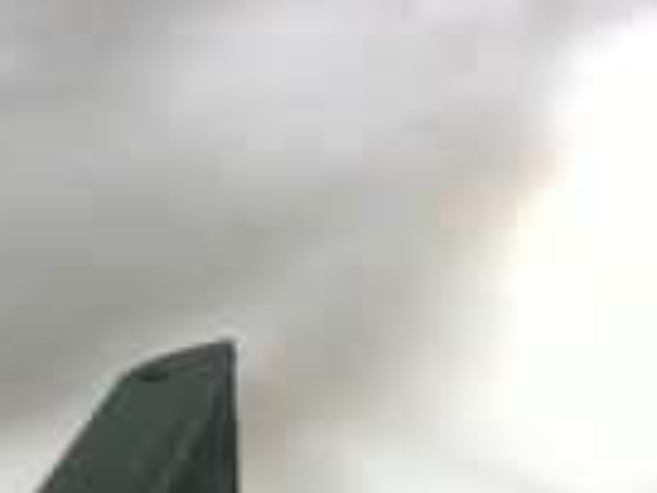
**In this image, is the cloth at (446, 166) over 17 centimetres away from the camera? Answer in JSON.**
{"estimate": true}

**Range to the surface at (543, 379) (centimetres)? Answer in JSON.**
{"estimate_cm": 19.2}

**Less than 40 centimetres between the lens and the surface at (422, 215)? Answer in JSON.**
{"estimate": true}

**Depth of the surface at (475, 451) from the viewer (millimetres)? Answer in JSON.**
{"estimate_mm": 182}

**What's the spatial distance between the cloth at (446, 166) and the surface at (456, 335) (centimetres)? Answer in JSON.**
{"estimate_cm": 5.2}

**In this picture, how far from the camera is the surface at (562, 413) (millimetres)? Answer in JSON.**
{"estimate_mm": 186}

